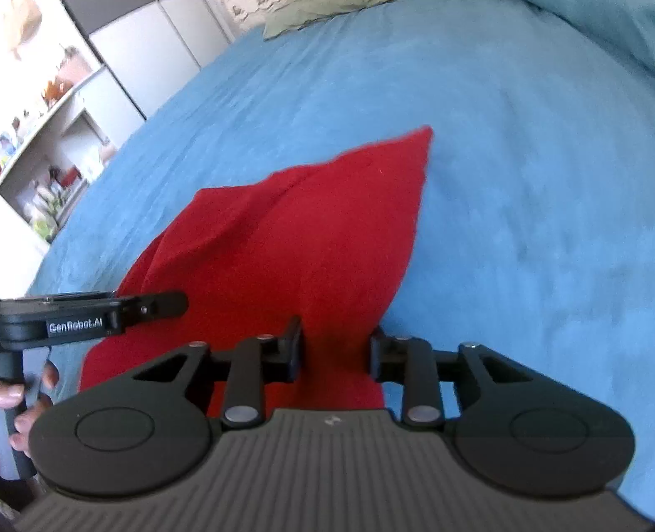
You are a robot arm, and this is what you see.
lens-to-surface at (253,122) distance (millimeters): 460
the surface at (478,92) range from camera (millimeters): 279
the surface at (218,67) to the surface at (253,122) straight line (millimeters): 861
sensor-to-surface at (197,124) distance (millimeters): 607
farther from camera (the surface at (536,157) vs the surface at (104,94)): surface at (104,94)
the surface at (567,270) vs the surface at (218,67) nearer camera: surface at (567,270)
